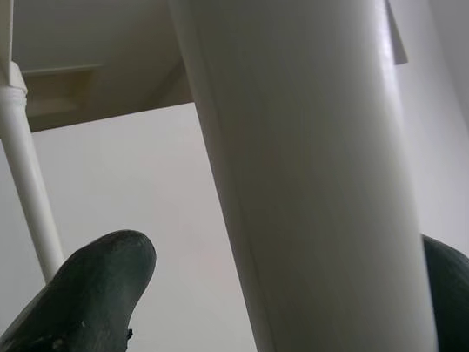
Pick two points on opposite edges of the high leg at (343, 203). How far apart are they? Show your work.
Physical span ≈ 3.7 cm
Edges: (224, 221), (413, 193)
Span in pixels = √((413 - 224)² + (221 - 193)²) = 191 px
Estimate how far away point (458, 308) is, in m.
0.06
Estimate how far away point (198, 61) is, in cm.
6.5
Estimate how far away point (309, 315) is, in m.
0.06
